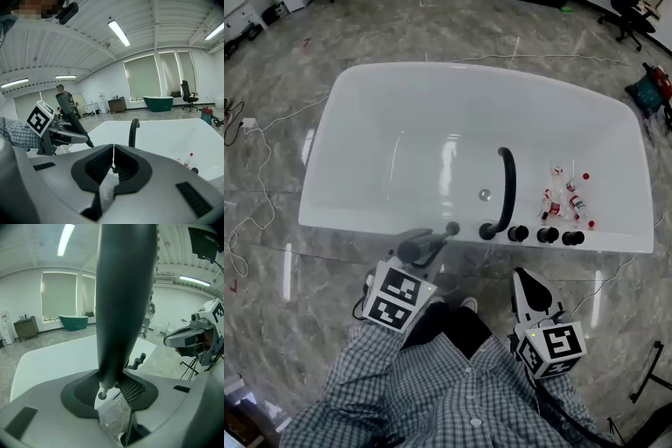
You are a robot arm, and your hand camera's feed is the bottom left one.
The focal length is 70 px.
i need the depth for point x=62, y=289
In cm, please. approx. 209.2 centimeters
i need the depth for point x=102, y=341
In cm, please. approx. 7.2 centimeters
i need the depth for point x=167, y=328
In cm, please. approx. 310.3 centimeters
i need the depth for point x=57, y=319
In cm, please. approx. 239.8 centimeters
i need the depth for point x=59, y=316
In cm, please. approx. 199.7 centimeters
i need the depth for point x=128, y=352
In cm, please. approx. 7.8 centimeters
